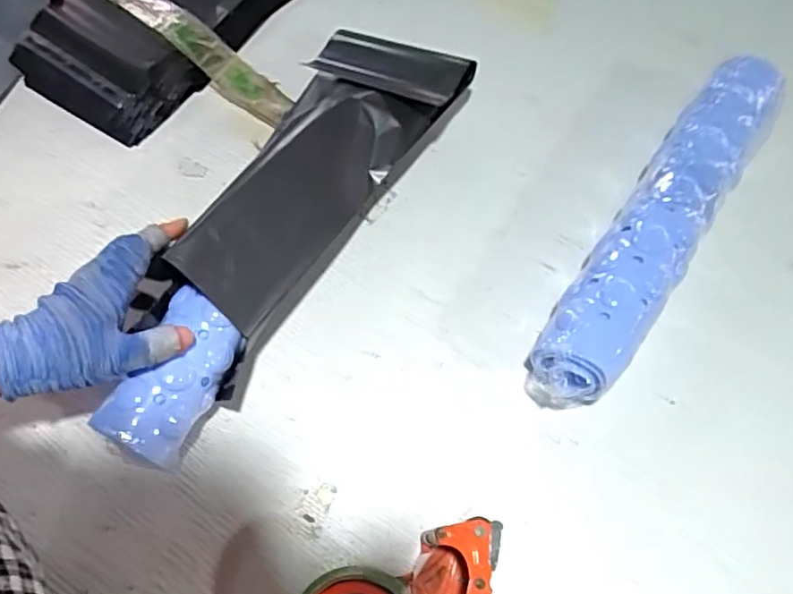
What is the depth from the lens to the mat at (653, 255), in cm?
50.3
